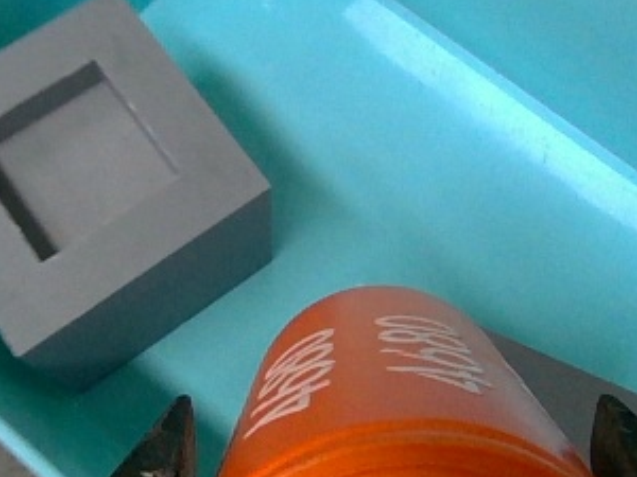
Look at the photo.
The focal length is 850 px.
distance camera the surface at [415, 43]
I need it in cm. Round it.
The surface at [415, 43] sits about 37 cm away.

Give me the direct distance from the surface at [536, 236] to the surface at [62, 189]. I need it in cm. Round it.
The distance is about 19 cm.

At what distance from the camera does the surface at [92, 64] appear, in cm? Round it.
The depth is 27 cm.

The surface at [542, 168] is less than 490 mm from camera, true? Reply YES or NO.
YES

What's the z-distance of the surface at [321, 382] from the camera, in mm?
Depth: 91 mm.

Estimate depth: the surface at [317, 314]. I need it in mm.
The depth is 131 mm.

